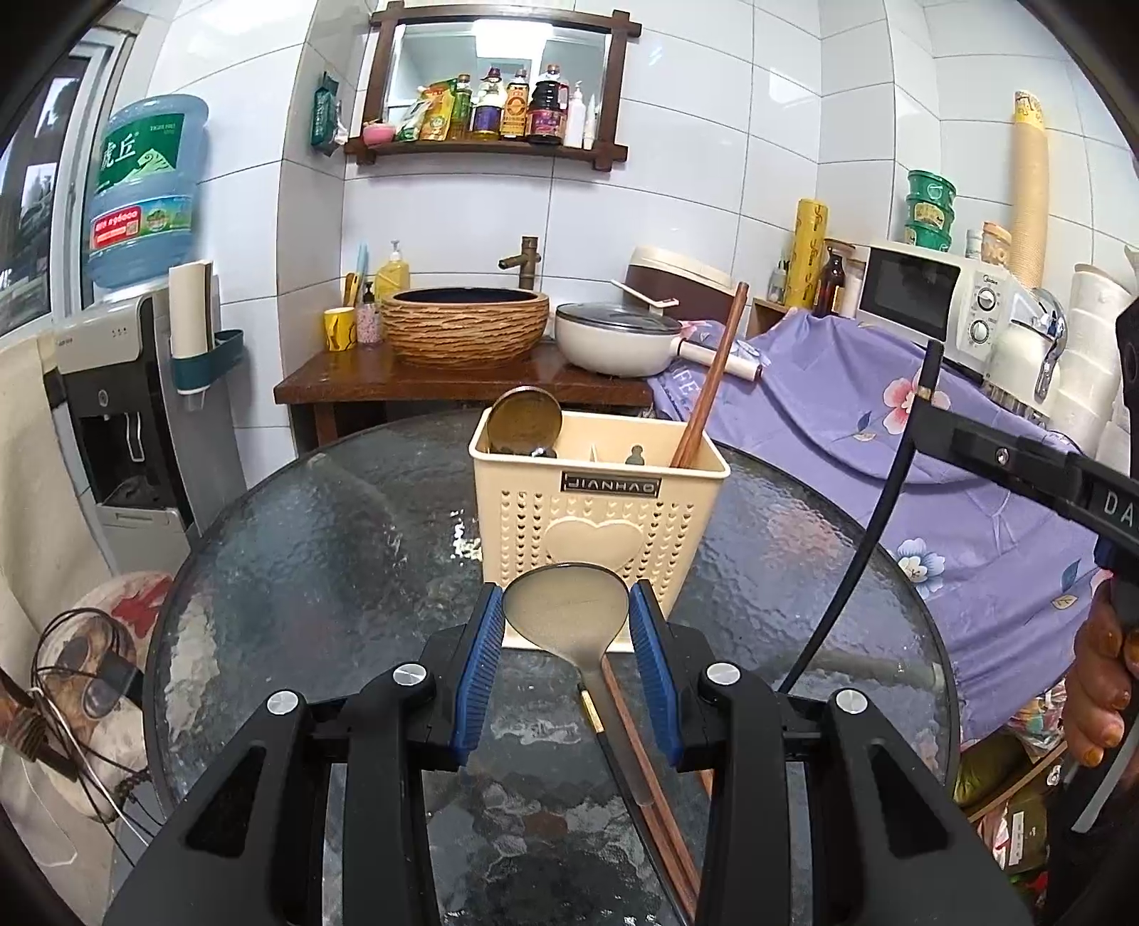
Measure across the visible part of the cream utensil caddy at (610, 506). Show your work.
True size ≈ 13.3 cm
Opposite edges: (474, 485), (708, 522)
Size in the image = √((708 - 474)² + (522 - 485)²) = 237 px
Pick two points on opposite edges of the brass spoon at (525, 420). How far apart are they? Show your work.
True size ≈ 4.6 cm
Opposite edges: (487, 420), (562, 420)
Size in the image = 562 - 487 = 75 px
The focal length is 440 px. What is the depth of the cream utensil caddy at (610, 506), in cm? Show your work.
Distance = focal length · true size / size in the image = 440 · 13.3 / 237 = 24.7 cm
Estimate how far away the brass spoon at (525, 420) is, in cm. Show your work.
Distance = focal length · true size / size in the image = 440 · 4.6 / 75 = 27.0 cm
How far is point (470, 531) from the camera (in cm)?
41.5
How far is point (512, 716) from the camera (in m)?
0.25
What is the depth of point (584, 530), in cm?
24.2
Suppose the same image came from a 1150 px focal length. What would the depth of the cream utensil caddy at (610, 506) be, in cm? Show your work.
Distance = focal length · true size / size in the image = 1150 · 13.3 / 237 = 64.5 cm
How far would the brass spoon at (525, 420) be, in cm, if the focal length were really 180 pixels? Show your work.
Distance = focal length · true size / size in the image = 180 · 4.6 / 75 = 11.0 cm
